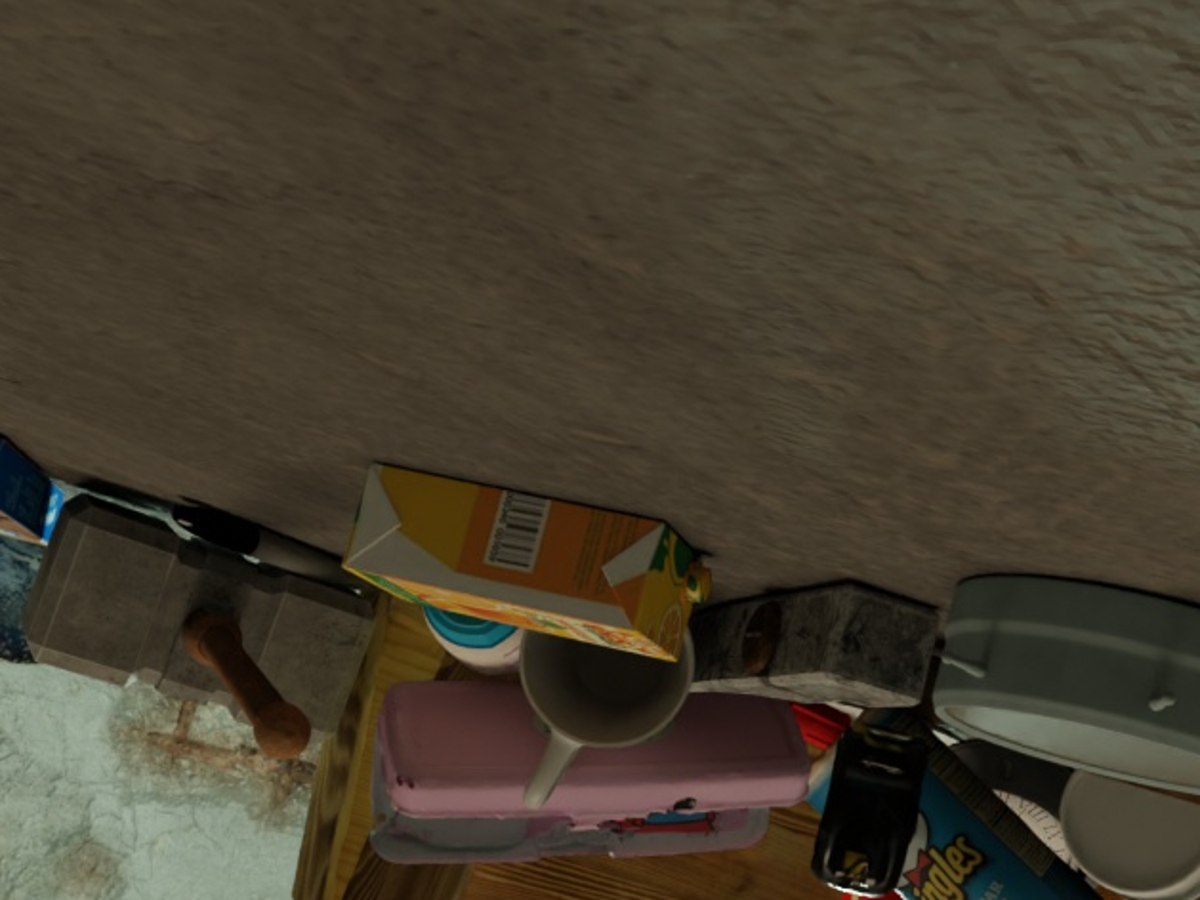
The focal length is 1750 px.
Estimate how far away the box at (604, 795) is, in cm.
83.9
